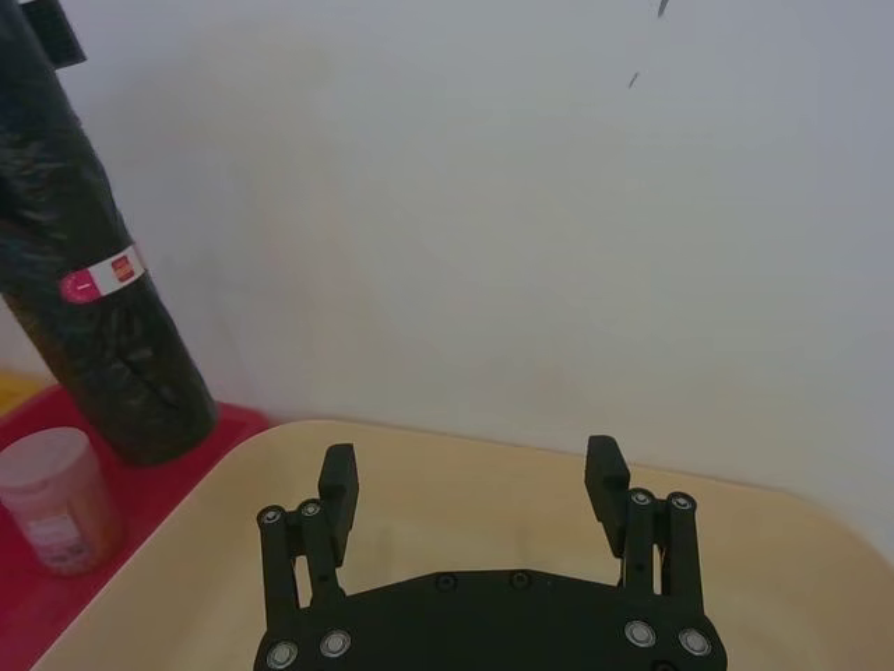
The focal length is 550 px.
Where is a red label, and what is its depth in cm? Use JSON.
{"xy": [99, 276], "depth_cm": 16.5}
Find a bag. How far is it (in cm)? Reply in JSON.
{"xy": [91, 308], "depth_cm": 16.6}
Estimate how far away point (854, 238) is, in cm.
23.4
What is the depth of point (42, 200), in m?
0.151
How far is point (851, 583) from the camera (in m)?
0.278
